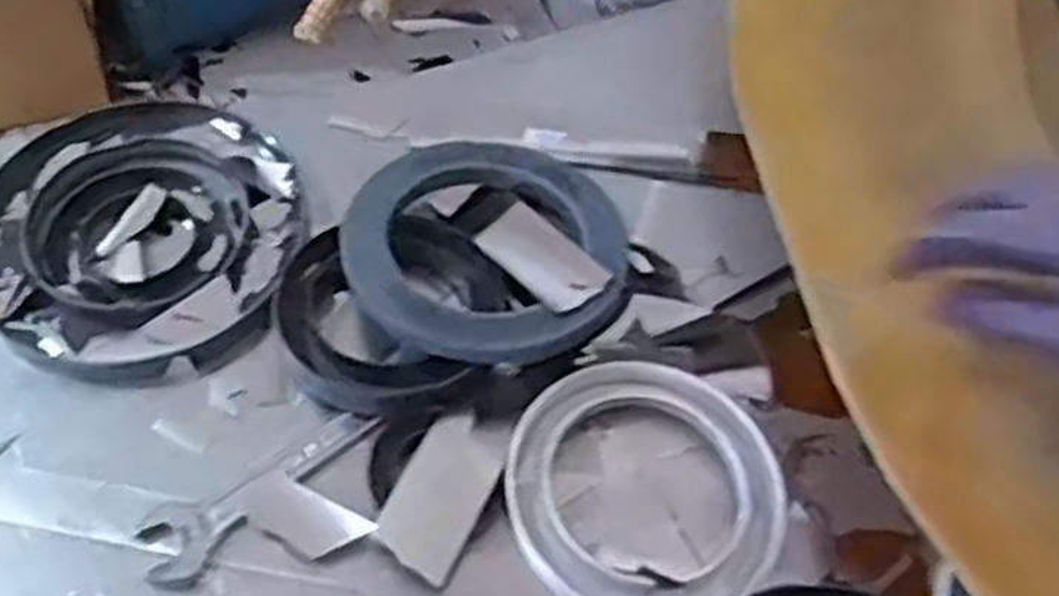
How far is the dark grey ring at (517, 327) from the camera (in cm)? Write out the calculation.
Opposite edges: (340, 248), (630, 250)
Physical span ≈ 16.0 cm
Apparent span = √((630 − 340)² + (250 − 248)²) = 290 px
Focal length ≈ 1040 px
Depth = focal length × physical span ÷ apparent span = 1040 × 16.0 ÷ 290 = 57.4 cm
